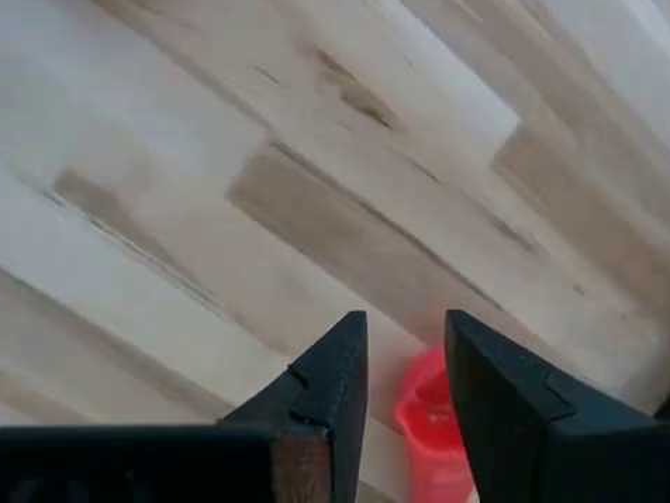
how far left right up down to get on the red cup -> right 20 millimeters and down 111 millimeters
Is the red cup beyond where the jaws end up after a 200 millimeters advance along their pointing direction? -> no
